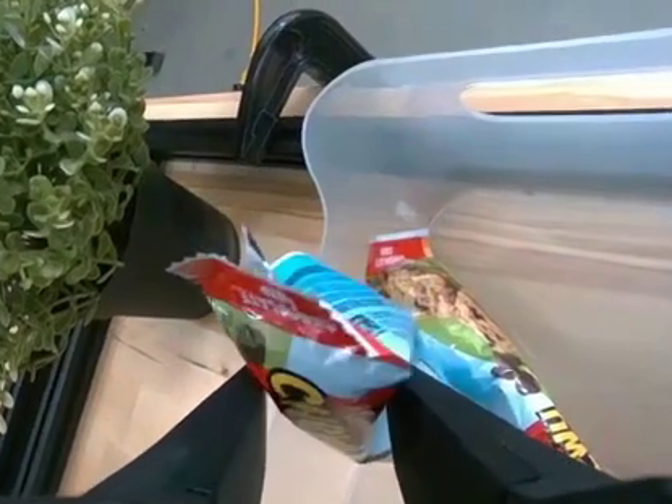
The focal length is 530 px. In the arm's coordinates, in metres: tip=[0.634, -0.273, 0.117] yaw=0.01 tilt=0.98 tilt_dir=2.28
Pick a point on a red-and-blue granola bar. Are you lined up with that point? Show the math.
Red-and-blue granola bar: pixel (308, 342)
Going straight down, the gripper lands at: (514, 419)
Error right in the picture ≈ 0.015 m (measured in the arm's xy plane; from this camera angle, the point appears left of the landing spot)
Error up in the picture ≈ 0.003 m
Picture right, in the arm's axes = (cos(yaw), sin(yaw)) = (cos(0.01), sin(0.01)) = (1.000, 0.010)
Picture up, in the arm's axes = (-sin(yaw), cos(yaw)) = (-0.010, 1.000)
Move = error right × picture right + error up × picture up = 0.015 × (1.000, 0.010) + 0.003 × (-0.010, 1.000) = (0.015, 0.003) m
Goal = tip + move = (0.634, -0.273) + (0.015, 0.003) = (0.649, -0.270) m
Distance to move = √(0.015² + 0.003²) = 0.015 m
Lined up (within 0.02 m)? 0.015 < 0.02, so yes
